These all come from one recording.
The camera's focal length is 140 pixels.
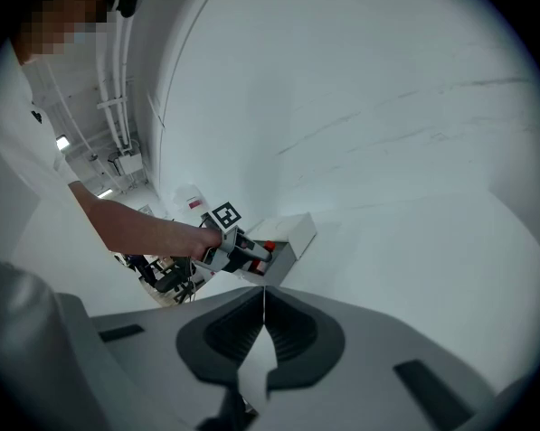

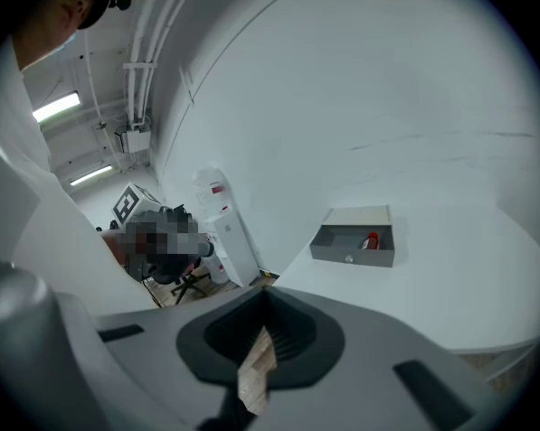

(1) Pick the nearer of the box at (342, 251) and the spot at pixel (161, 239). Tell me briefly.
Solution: The nearer one is the spot at pixel (161, 239).
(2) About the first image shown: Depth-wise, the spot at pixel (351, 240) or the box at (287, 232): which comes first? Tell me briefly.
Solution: The spot at pixel (351, 240) is in front.
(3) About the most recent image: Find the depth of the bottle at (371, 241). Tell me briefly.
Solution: Estimated at 12.5in.
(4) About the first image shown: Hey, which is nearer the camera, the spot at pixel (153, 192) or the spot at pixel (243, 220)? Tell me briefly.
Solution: That would be the spot at pixel (243, 220).
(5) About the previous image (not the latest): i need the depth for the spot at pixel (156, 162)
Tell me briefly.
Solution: About 75.2in from the camera.
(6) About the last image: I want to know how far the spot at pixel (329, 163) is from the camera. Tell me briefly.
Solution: About 23.8in from the camera.
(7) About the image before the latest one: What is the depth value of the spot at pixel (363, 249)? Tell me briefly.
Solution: About 10.4in.
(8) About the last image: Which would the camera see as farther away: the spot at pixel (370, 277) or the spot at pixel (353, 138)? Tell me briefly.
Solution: My answer is the spot at pixel (353, 138).
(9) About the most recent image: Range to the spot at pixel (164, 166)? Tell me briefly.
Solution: Approximately 90.2in.
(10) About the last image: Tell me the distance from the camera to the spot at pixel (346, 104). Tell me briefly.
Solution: About 17.4in from the camera.
